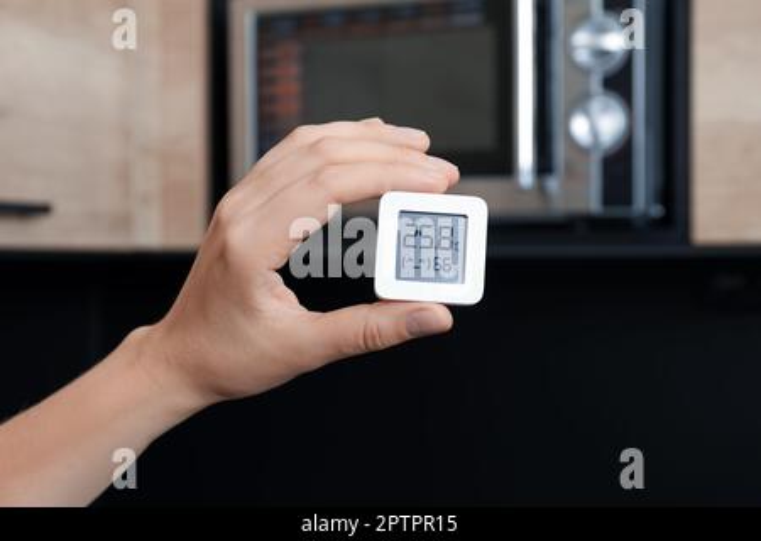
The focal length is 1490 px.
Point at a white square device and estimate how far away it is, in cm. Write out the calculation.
Pixel: (432, 249)
Edges: (379, 227), (484, 269)
Size in pixels = sqrt((484 - 379)**2 + (269 - 227)**2) = 113 px
True size ~ 4.4 cm
Depth = focal length * true size / size in pixels = 1490 * 4.4 / 113 = 58.0 cm
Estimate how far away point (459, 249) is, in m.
0.583
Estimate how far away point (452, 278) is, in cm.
57.9
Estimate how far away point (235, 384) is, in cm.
56.6
